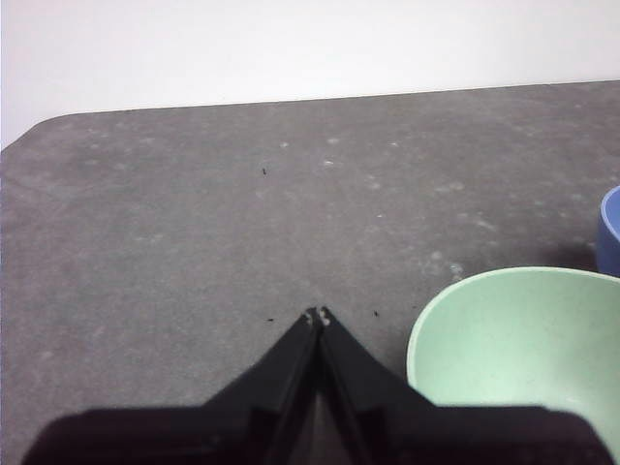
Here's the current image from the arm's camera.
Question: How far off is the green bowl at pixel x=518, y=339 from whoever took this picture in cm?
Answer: 23.4

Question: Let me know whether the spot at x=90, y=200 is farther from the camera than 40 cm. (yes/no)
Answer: yes

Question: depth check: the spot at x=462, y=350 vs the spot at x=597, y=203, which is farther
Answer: spot at x=597, y=203

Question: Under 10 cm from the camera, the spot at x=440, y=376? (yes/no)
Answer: no

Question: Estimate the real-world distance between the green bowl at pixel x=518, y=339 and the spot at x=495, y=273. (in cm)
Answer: 4.0

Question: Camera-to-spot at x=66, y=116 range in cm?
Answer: 73.1

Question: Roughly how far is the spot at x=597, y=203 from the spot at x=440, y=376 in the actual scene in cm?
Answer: 32.4

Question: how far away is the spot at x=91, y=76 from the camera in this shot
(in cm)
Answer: 71.6

